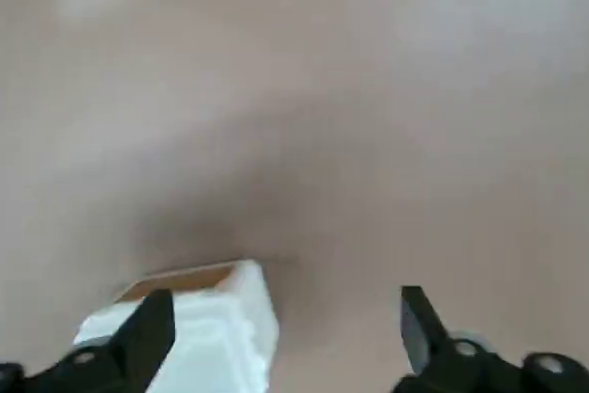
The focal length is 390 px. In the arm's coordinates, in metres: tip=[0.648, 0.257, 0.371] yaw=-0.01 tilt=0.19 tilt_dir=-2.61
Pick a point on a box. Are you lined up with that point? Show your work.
Box: pixel (205, 332)
Spot straight below the gripper: (353, 136)
Offset right in the image ≈ -0.155 m
Offset up in the image ≈ -0.206 m
Image right, in the arm's axes = (cos(yaw), sin(yaw)) = (cos(-0.01), sin(-0.01)) = (1.000, -0.010)
Image up, in the arm's axes = (-sin(yaw), cos(yaw)) = (0.010, 1.000)
Move = offset right · image right + offset up · image up = -0.155 · (1.000, -0.010) + (-0.206) · (0.010, 1.000) = (-0.157, -0.204) m
New position = tip + move = (0.648, 0.257) + (-0.157, -0.204) = (0.491, 0.053) m
Distance to move = √((-0.157)² + (-0.204)²) = 0.257 m
Lined up (within 0.02 m)? 0.257 ≥ 0.02, so no
